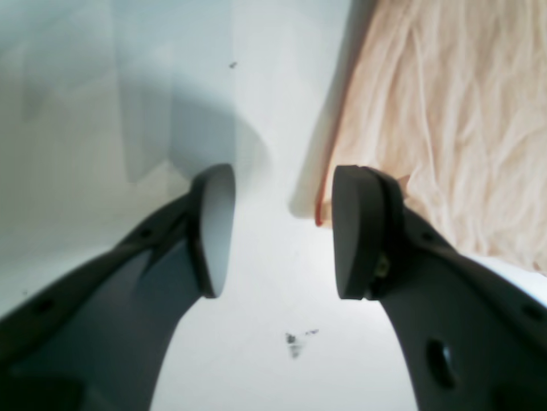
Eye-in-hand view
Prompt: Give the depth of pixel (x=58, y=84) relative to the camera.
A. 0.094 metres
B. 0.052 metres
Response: A

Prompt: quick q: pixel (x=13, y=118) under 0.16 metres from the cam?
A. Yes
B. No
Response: A

